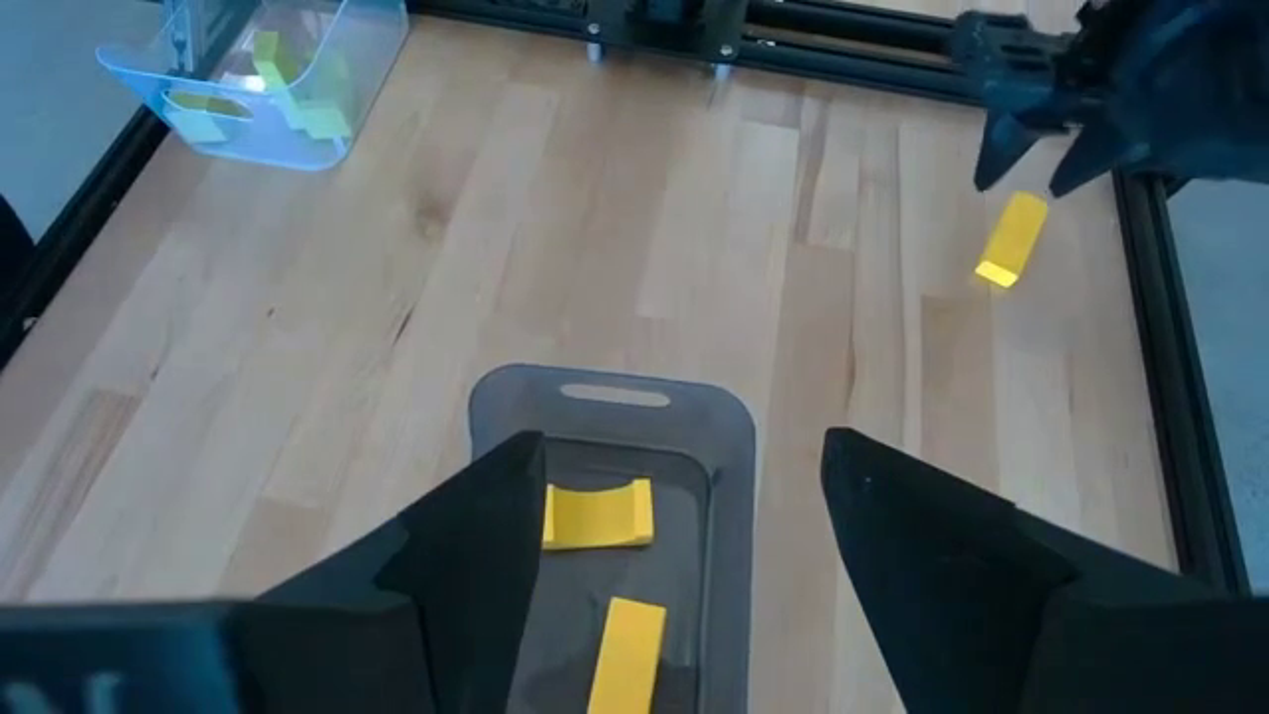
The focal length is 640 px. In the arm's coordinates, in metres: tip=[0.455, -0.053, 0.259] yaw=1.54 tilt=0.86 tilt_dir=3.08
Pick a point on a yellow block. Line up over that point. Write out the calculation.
Yellow block: at (623, 685)
Where the gripper would land: (643, 627)
Gap right in the image ≈ -0.010 m
Gap up in the image ≈ -0.027 m
Image right, in the arm's axes = (cos(yaw), sin(yaw)) = (cos(1.54), sin(1.54)) = (0.031, 1.000)
Image up, in the arm's axes = (-sin(yaw), cos(yaw)) = (-1.000, 0.031)
Move = gap right × image right + gap up × image up = -0.010 × (0.031, 1.000) + (-0.027) × (-1.000, 0.031) = (0.027, -0.011) m
Target = tip + move = (0.455, -0.053) + (0.027, -0.011) = (0.482, -0.064) m
Length of the move = √(0.027² + (-0.011)²) = 0.029 m
Already lined up (within 0.02 m)? 0.029 ≥ 0.02, so no
